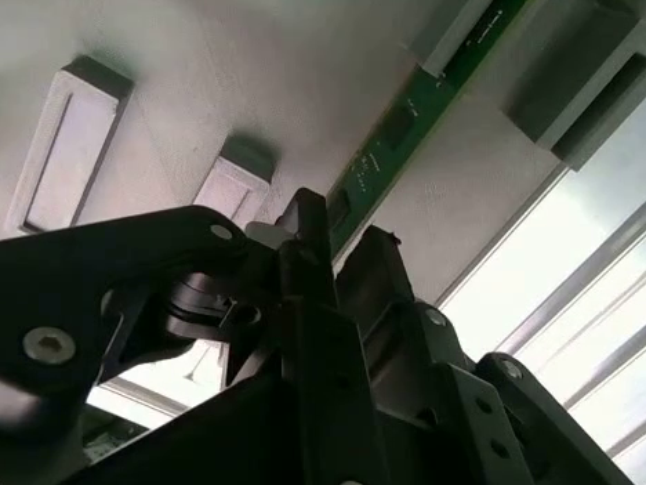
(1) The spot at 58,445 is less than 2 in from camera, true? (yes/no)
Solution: no
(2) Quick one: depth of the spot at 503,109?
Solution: approximately 6.4 in
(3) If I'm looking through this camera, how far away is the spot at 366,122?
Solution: approximately 6.4 in
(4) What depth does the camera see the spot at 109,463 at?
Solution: approximately 2.5 in
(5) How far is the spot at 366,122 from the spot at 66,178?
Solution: approximately 3.6 in
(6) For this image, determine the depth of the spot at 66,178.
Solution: approximately 6.3 in
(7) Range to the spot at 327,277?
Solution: approximately 4.6 in
